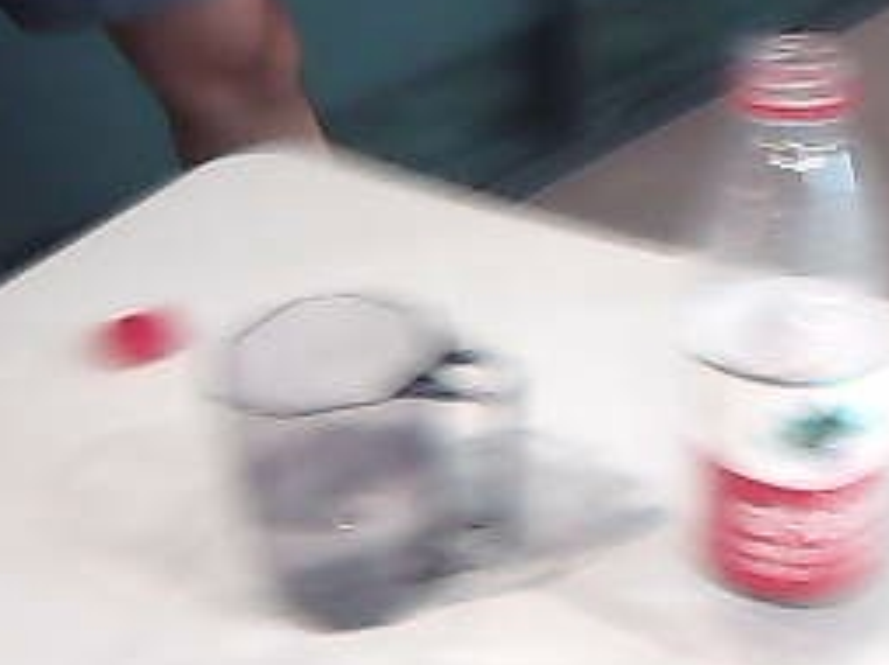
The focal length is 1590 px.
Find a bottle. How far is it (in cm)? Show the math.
Pixel: (792, 411)
Edges: (780, 36), (801, 599)
Size in the image = sqrt((801 - 780)**2 + (599 - 36)**2) = 563 px
Actual size ~ 19.1 cm
Depth = focal length * actual size / size in the image = 1590 * 19.1 / 563 = 53.9 cm
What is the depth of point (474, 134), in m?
2.207
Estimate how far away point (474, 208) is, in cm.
87.6
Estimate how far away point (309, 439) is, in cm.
53.5
